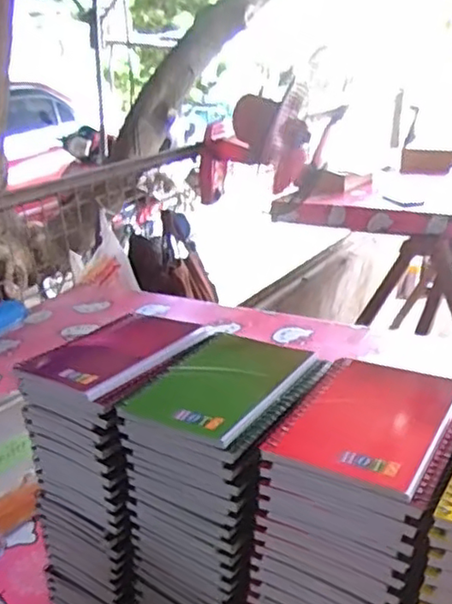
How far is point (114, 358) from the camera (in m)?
0.47
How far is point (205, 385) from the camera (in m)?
0.43
